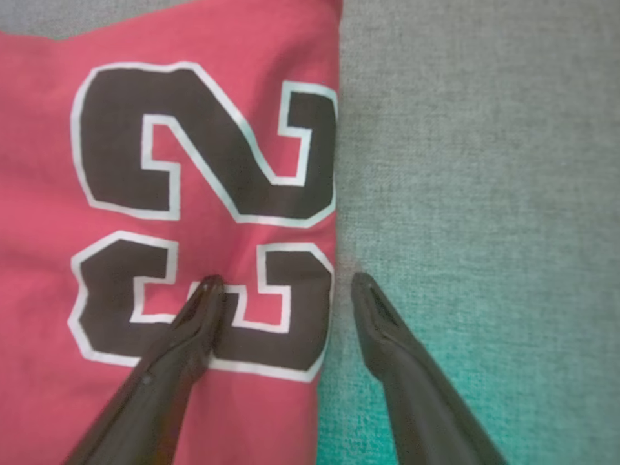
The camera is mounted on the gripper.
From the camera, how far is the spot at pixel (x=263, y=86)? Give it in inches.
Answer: 3.6 in
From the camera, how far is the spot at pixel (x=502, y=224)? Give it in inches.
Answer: 4.0 in
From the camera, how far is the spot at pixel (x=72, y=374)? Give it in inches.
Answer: 3.4 in
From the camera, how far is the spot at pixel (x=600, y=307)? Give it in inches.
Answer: 3.7 in
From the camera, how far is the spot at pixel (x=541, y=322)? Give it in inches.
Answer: 3.8 in
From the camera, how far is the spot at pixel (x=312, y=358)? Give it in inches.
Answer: 3.5 in
